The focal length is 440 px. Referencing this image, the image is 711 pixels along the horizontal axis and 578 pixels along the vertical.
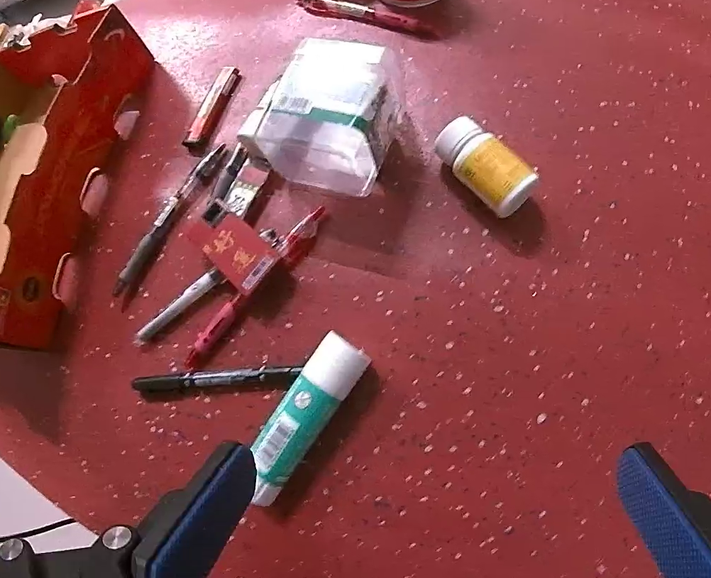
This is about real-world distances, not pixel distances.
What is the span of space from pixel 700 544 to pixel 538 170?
9.91 inches

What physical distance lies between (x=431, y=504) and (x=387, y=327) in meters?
0.108

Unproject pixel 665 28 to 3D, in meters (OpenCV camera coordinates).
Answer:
(0.263, -0.247, 0.271)

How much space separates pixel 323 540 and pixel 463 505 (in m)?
0.089

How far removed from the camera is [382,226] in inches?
10.70

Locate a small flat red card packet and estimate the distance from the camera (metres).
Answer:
(235, 253), 0.265 metres

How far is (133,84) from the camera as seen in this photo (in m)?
0.337

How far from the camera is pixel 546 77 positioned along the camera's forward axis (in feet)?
0.906

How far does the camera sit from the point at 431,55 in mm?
296

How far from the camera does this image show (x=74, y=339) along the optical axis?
302 millimetres

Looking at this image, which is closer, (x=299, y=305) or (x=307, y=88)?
(x=307, y=88)

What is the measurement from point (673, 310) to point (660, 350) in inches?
1.11

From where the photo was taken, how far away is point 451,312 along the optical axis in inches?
9.93

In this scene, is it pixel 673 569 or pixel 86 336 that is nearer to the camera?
pixel 673 569

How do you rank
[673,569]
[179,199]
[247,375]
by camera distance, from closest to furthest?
[673,569]
[247,375]
[179,199]

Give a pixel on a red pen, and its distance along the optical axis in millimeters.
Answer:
[360, 11], 309 millimeters

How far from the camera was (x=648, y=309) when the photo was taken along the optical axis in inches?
9.01

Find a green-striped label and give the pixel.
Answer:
[337, 115]

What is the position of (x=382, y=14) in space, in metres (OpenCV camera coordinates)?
(0.012, -0.221, 0.304)

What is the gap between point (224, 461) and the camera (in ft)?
0.324

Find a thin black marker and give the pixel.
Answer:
(218, 380)
